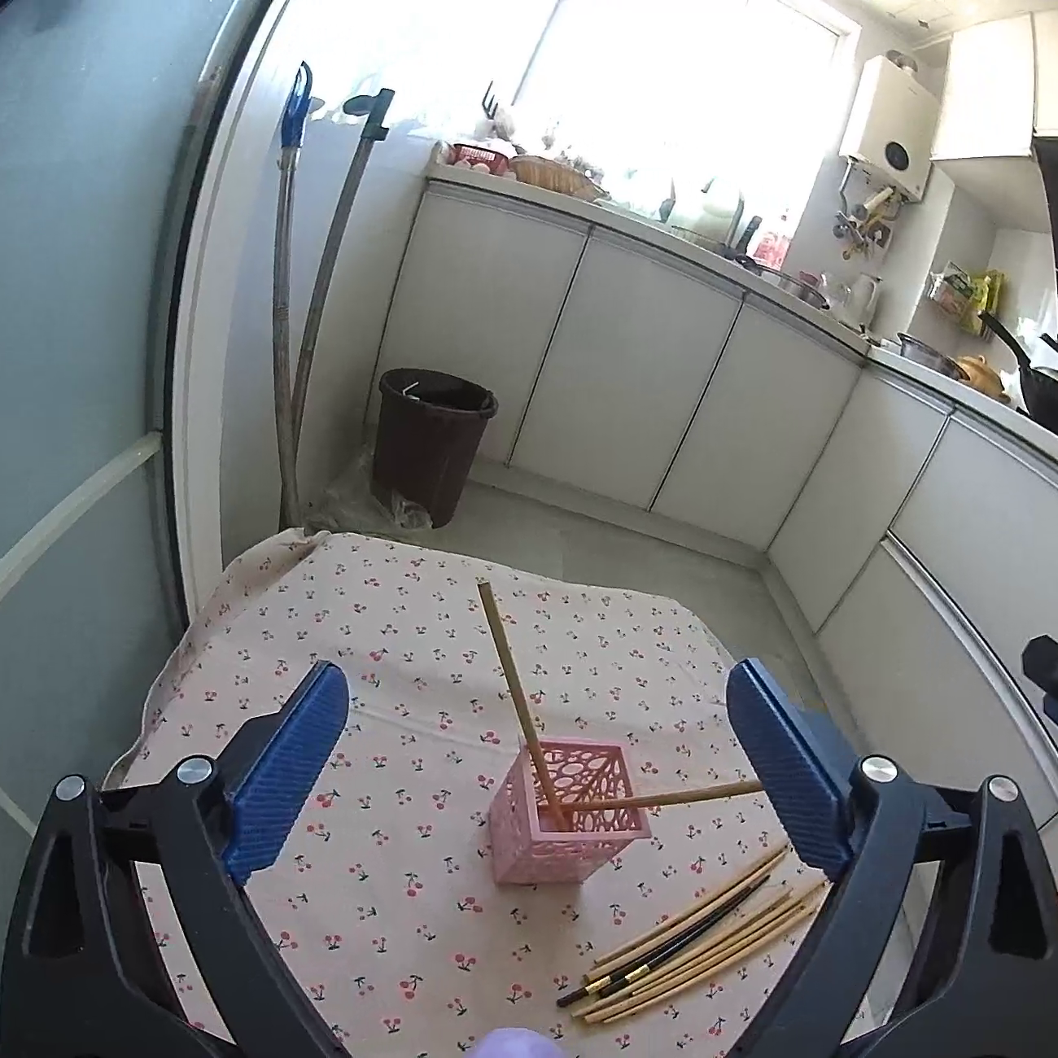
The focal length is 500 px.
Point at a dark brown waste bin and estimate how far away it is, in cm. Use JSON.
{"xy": [434, 417], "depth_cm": 94.0}
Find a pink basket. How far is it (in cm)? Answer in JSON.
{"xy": [529, 854], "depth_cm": 25.8}
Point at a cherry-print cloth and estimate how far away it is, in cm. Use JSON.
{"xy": [388, 916], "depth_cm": 24.5}
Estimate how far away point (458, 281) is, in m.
1.060
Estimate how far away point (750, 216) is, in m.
1.310
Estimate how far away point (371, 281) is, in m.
0.907
